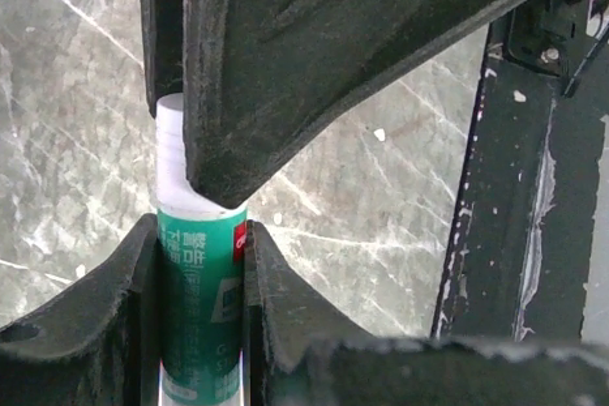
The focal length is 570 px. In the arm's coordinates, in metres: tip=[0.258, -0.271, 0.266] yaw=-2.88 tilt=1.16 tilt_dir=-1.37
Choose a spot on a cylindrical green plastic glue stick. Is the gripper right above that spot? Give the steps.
Cylindrical green plastic glue stick: pixel (200, 227)
Where the gripper would land: (209, 228)
Offset right in the picture ≈ -0.005 m
Offset up in the picture ≈ -0.005 m
Picture right, in the arm's axes = (cos(yaw), sin(yaw)) = (cos(-2.88), sin(-2.88)) = (-0.966, -0.259)
Picture up, in the arm's axes = (-sin(yaw), cos(yaw)) = (0.259, -0.966)
Move = offset right * picture right + offset up * picture up = -0.005 * (-0.966, -0.259) + (-0.005) * (0.259, -0.966) = (0.004, 0.006) m
Goal = tip + move = (0.258, -0.271) + (0.004, 0.006) = (0.262, -0.265) m
Distance to move = sqrt(0.004^2 + 0.006^2) = 0.007 m
Lined up (within 0.02 m)? 0.007 < 0.02, so yes
